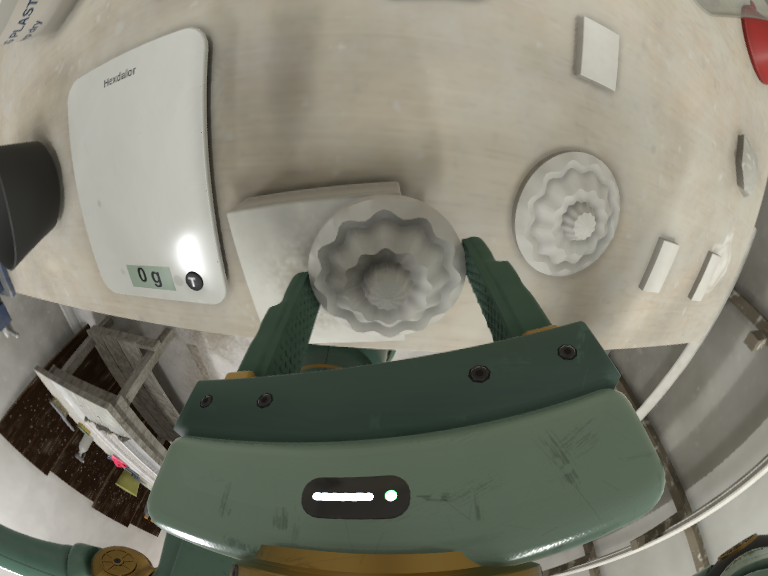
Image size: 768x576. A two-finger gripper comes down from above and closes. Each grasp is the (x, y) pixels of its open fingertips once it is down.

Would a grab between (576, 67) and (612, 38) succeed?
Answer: No

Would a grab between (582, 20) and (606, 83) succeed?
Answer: No

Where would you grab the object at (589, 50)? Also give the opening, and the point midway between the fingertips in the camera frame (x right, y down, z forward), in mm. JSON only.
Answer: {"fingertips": [[564, 40], [622, 68]], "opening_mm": 57, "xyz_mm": [152, -168, 123]}

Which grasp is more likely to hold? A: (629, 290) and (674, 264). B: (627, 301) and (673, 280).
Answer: A

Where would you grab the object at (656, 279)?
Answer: [[632, 274], [679, 254]]

